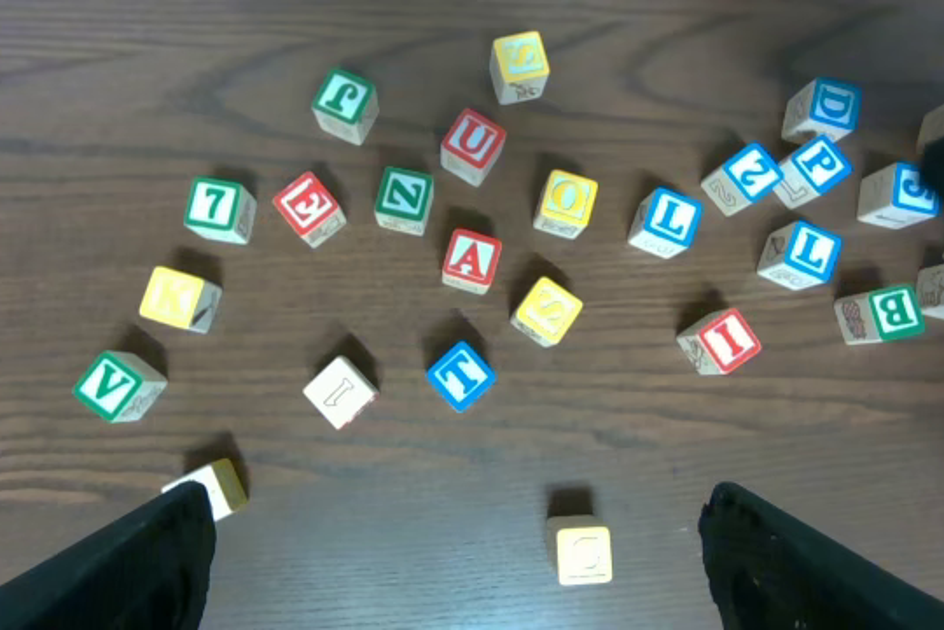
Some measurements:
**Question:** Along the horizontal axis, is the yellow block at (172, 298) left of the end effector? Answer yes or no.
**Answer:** Yes.

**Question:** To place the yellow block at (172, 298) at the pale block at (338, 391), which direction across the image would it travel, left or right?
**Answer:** Right.

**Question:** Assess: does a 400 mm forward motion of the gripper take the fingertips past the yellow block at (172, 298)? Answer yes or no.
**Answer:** Yes.

